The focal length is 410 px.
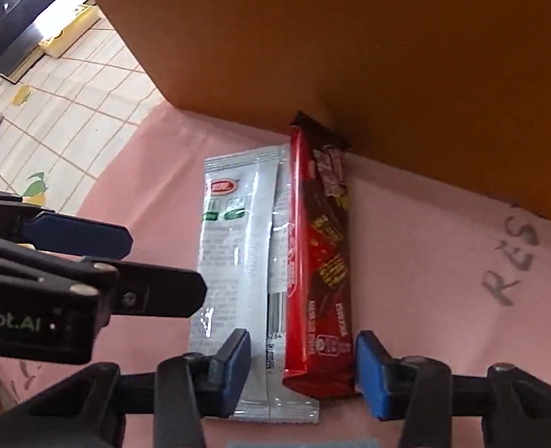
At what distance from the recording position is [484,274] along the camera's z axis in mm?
159

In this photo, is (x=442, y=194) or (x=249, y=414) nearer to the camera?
(x=249, y=414)

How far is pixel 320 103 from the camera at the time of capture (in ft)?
0.607

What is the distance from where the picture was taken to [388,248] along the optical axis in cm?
18.0

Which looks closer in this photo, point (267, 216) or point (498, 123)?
point (498, 123)

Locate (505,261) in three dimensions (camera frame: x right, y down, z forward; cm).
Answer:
(9.9, 1.5, 15.8)

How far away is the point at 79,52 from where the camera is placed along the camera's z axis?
38.9 centimetres

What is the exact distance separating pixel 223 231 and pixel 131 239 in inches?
2.04

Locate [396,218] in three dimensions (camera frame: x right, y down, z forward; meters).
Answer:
(0.056, -0.003, 0.185)

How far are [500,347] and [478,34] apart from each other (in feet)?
0.390

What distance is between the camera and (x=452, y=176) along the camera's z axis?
17.7cm

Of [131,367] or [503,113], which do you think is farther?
[131,367]

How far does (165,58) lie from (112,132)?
0.317ft

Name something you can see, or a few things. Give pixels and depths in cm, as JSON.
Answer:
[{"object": "red bar", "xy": [320, 257], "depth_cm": 14.6}, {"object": "white sachet", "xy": [237, 247], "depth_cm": 19.7}]

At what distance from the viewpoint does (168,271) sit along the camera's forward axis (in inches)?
5.59

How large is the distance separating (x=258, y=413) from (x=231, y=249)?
0.079 metres

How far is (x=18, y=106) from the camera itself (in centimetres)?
38.7

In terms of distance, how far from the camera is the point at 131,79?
317 millimetres
